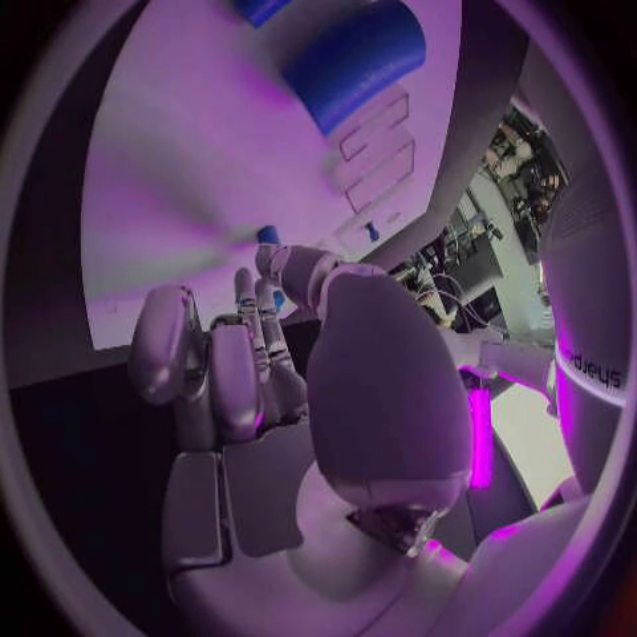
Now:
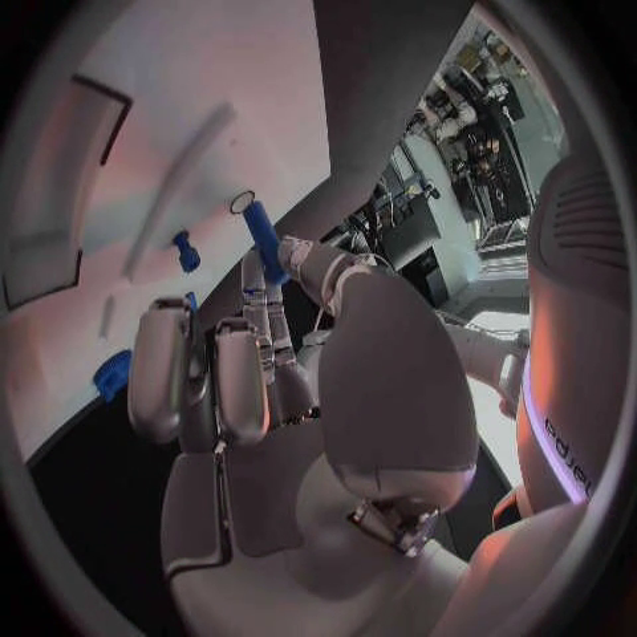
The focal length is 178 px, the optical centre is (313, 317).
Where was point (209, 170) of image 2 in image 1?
[393, 197]
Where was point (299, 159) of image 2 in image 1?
[417, 201]
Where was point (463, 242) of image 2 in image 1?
[526, 284]
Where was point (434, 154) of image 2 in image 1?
[497, 194]
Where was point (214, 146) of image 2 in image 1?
[399, 188]
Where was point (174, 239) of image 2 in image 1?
[366, 224]
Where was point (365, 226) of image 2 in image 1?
[434, 259]
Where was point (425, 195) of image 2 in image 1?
[488, 235]
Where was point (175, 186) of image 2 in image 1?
[383, 199]
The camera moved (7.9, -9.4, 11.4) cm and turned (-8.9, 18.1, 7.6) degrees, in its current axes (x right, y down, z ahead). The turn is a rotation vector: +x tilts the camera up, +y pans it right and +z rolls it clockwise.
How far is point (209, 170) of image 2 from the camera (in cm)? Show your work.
Match in image 1: (393, 197)
Lens distortion: too large to triangulate
Depth by eye: about 7.6 cm
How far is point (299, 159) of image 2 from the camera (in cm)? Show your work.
Match in image 1: (417, 201)
Lens distortion: too large to triangulate
Depth by eye: about 13.1 cm
